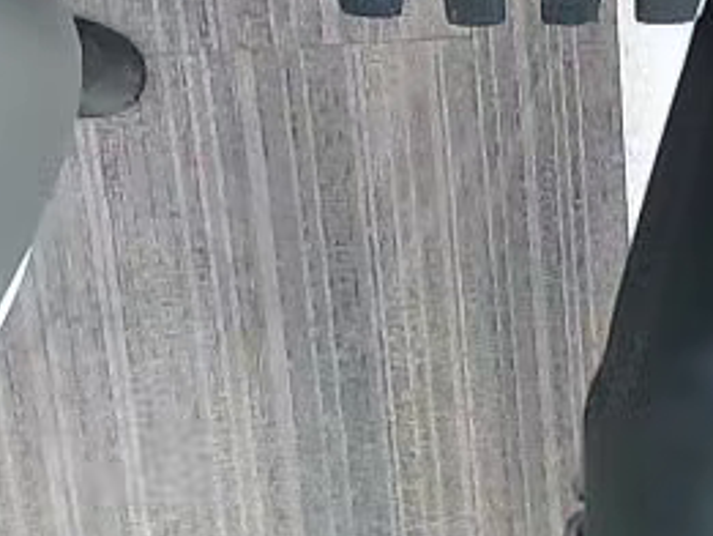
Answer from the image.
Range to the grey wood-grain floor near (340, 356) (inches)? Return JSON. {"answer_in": 26.8}
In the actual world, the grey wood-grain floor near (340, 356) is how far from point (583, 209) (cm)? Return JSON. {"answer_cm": 24.9}
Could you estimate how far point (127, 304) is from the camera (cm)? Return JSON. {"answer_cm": 62.7}
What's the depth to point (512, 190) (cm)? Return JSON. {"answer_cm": 69.6}
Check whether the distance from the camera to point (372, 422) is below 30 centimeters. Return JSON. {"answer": false}
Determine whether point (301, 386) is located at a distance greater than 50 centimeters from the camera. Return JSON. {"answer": true}
